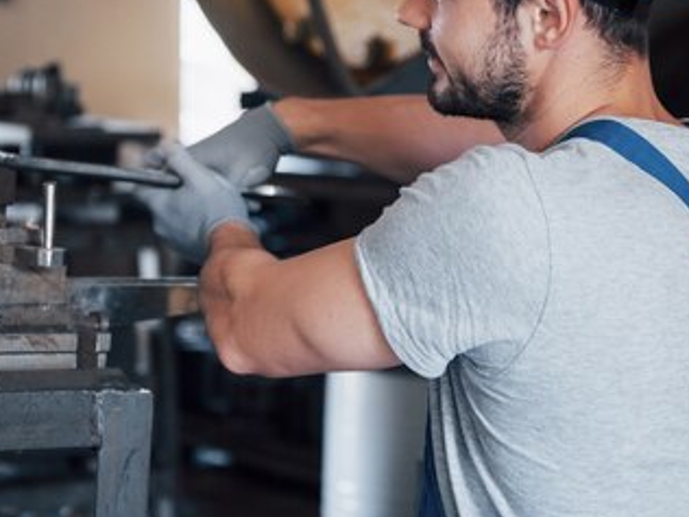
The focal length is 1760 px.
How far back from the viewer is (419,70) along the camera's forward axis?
222 cm

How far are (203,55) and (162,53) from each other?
0.26 meters

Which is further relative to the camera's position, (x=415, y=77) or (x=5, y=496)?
(x=5, y=496)

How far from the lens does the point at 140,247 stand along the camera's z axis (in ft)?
12.0

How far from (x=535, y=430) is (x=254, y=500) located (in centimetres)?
321

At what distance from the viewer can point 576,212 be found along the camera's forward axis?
1.21 meters

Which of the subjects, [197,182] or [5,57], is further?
[5,57]

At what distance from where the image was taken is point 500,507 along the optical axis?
1289 mm

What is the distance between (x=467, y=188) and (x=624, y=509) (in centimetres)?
27

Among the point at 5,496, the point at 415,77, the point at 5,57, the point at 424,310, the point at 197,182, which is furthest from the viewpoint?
the point at 5,57

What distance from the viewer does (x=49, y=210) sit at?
4.70 ft

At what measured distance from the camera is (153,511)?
3.62m

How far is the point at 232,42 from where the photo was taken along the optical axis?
9.02ft

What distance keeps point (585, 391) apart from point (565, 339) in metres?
0.04

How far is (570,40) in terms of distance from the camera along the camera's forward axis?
1.34 m

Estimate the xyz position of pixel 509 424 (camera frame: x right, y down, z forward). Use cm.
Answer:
(12, 12, 127)

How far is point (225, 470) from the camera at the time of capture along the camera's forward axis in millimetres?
4780

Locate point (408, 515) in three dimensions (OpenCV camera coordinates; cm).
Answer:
(8, 34, 233)

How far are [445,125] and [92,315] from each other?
21.6 inches

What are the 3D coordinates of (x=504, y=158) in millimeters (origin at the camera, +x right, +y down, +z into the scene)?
(110, -69, 1213)

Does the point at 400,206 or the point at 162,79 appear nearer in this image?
the point at 400,206

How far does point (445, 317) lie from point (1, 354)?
36 centimetres

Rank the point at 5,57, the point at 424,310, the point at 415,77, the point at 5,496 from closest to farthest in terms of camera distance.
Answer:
1. the point at 424,310
2. the point at 415,77
3. the point at 5,496
4. the point at 5,57
